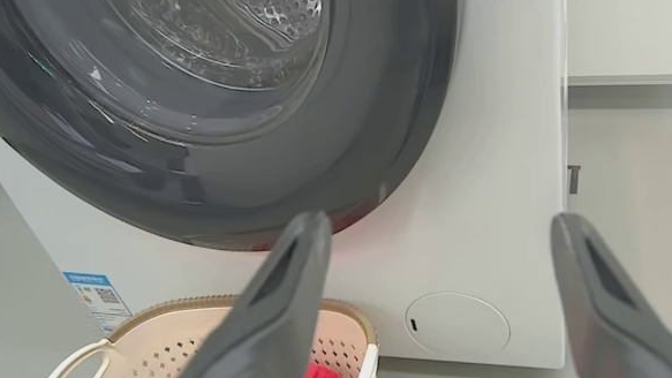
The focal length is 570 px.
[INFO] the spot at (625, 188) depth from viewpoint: 32 in.
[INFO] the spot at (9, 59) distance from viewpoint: 20 in.
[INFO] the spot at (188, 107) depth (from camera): 21 in.
